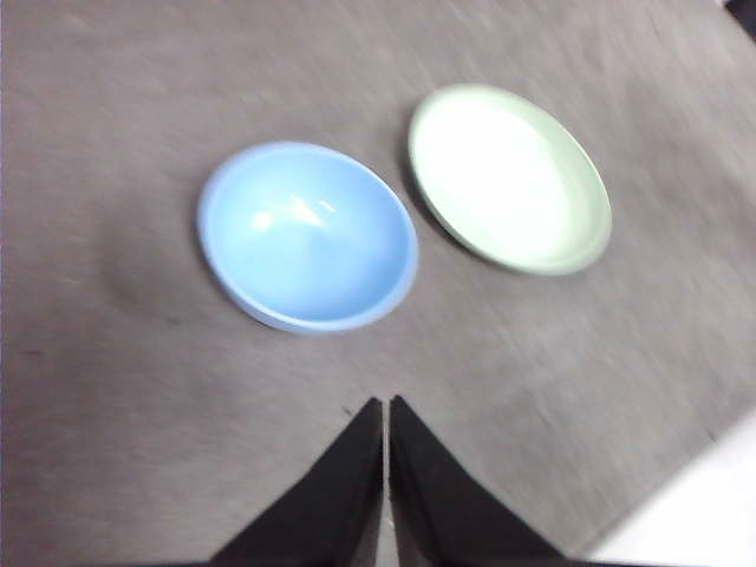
### How far apart are the fingertips and the blue bowl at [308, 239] (cm)?
27.7 cm

### Is the green plate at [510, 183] inside 79 cm of the manipulator's finger tips?
yes

